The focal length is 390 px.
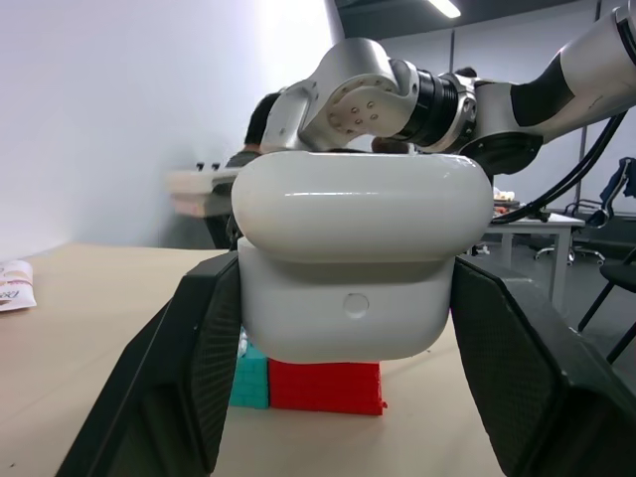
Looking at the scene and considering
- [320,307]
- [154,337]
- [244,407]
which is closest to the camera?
[154,337]

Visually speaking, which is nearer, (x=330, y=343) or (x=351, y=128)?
(x=330, y=343)

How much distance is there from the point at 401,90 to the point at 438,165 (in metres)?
0.222

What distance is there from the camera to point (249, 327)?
0.299 feet

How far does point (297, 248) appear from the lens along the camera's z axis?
78 mm

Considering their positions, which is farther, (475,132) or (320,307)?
(475,132)

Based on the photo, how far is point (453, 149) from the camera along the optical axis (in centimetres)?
33.8

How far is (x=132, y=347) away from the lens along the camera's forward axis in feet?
0.214

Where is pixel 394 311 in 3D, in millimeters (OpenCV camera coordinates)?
(18, 16, 88)

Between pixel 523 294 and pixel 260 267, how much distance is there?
5.3cm

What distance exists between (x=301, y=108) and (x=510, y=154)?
182 millimetres

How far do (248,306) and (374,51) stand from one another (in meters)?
0.233

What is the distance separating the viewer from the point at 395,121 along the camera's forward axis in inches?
11.43

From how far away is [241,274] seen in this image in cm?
9.1

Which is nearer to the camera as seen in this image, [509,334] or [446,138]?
[509,334]

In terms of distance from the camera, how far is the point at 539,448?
65 millimetres

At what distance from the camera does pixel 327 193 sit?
7.6cm

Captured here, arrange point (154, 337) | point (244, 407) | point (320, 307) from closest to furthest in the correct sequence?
point (154, 337), point (320, 307), point (244, 407)

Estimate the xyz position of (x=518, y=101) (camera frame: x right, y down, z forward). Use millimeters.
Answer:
(165, -112, 315)

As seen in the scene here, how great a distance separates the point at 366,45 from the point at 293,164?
0.222 meters

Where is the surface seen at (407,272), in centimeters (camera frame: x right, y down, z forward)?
(2.0, 0.7, 8.6)

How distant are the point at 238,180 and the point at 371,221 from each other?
0.029 metres

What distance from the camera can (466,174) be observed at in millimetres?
80
